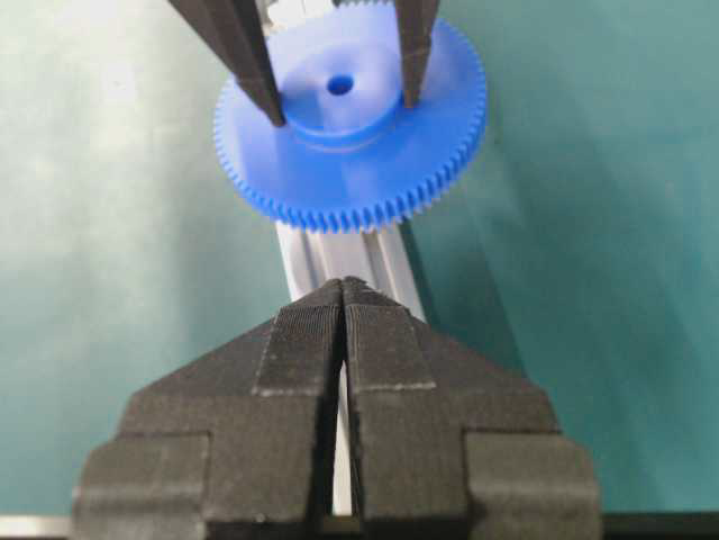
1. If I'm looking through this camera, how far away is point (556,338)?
Estimated at 0.357 m.
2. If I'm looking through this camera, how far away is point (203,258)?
Estimated at 0.388 m.
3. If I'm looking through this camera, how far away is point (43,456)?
Estimated at 0.344 m.
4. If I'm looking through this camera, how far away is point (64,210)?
Estimated at 0.407 m.
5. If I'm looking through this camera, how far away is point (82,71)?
Estimated at 0.455 m.
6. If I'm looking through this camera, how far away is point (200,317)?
Estimated at 0.372 m.
